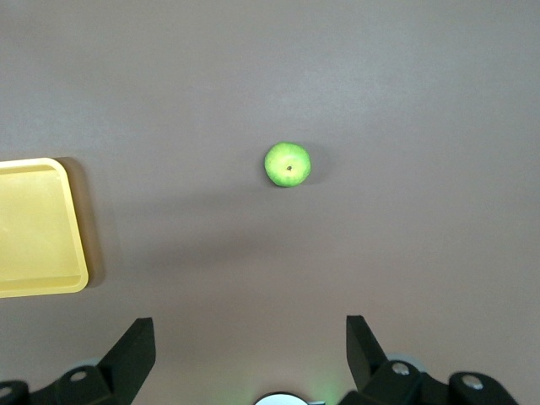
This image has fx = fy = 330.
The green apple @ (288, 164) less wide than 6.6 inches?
Yes.
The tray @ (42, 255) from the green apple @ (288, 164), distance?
About 52.8 centimetres.
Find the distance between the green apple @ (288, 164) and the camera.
That's 53.1 centimetres.
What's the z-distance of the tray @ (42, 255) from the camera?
The tray @ (42, 255) sits about 64.9 centimetres away.
